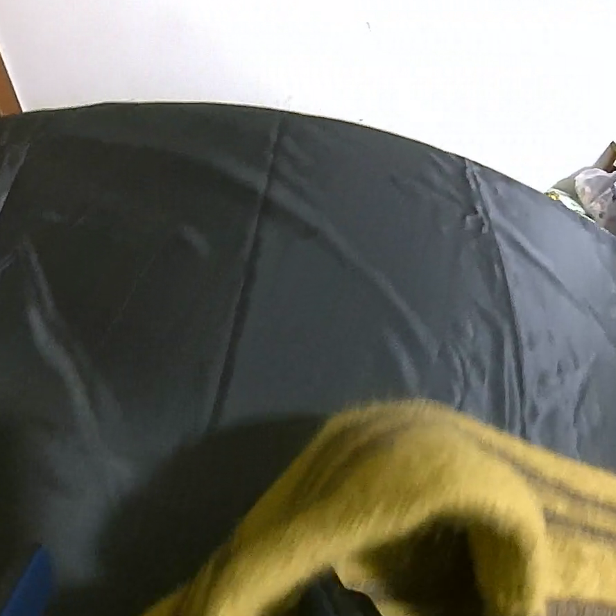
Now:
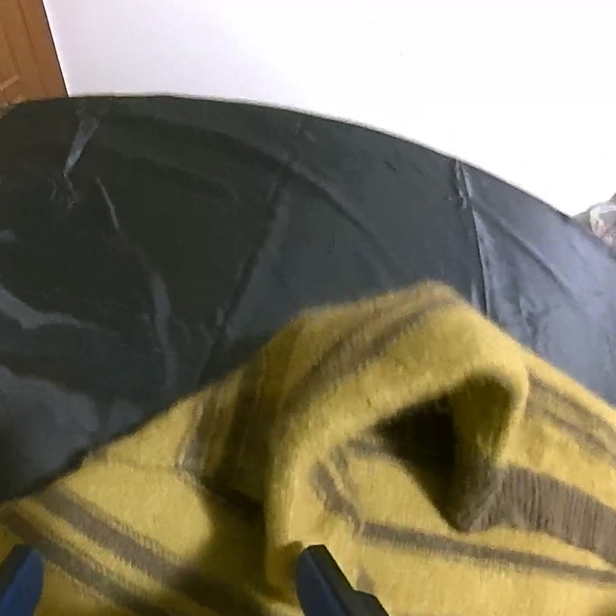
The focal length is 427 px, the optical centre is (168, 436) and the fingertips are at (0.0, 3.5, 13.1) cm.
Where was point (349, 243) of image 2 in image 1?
[346, 289]
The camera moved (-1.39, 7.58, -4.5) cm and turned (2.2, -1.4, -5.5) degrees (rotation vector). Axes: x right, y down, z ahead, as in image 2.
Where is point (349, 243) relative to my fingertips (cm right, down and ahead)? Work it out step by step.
In image 1: (346, 289)
Lens distortion: too large to triangulate
Estimated depth ≈ 22.5 cm
Right of the camera ≈ 11.1 cm
Down from the camera ≈ -11.8 cm
From the fingertips = (right, down, depth) − fingertips = (11.1, -11.8, 22.5) − (0.0, 3.5, 13.1) = (11.1, -15.3, 9.4) cm
If I closed now, would that point be between the fingertips? no
